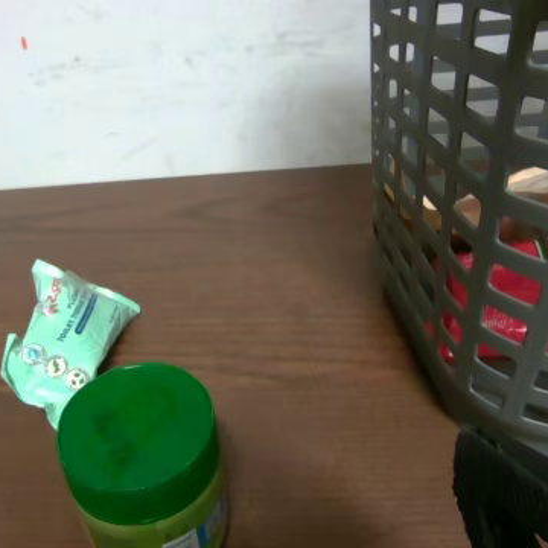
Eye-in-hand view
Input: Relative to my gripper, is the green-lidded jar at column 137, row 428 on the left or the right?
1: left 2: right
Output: 1
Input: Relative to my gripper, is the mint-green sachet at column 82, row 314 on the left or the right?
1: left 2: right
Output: 1
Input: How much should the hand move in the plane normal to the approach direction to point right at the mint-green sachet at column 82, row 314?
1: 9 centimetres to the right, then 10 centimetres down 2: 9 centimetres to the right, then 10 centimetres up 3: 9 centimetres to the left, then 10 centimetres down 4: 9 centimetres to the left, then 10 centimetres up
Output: 3
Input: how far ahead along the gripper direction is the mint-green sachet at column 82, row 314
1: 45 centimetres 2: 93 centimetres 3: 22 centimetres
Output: 3
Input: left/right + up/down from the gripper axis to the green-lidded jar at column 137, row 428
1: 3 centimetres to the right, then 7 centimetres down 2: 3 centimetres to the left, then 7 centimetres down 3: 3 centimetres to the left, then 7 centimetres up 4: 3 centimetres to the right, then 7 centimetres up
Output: 2
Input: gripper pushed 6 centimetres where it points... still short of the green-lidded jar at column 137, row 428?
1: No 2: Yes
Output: 2
